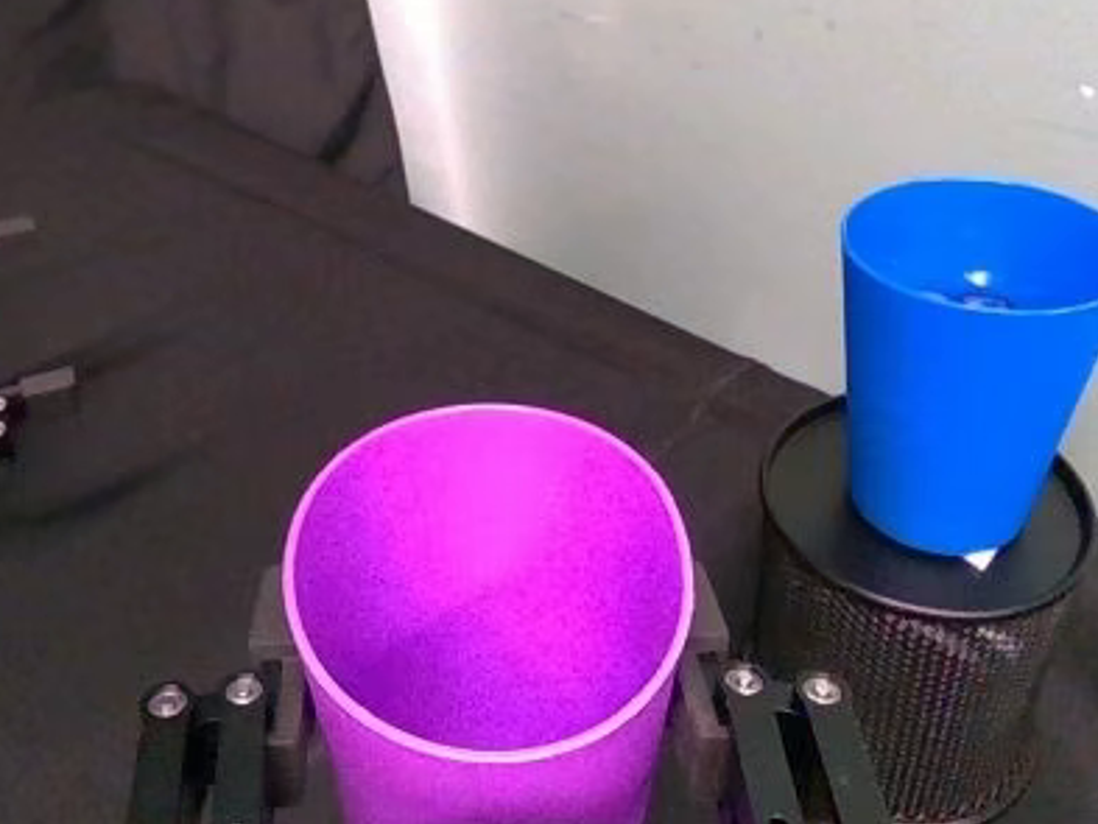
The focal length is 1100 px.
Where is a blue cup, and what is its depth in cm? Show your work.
Position in the image: (1009, 283)
Endpoints: (990, 182), (990, 548)
Span in pixels = 548 − 182 = 366 px
Physical span ≈ 9.3 cm
Depth = focal length × physical span ÷ span in pixels = 1100 × 9.3 ÷ 366 = 28.0 cm
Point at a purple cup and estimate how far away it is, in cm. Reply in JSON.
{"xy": [490, 585], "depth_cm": 17.2}
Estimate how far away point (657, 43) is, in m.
0.829
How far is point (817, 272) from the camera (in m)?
0.803
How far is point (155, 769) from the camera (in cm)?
13.1
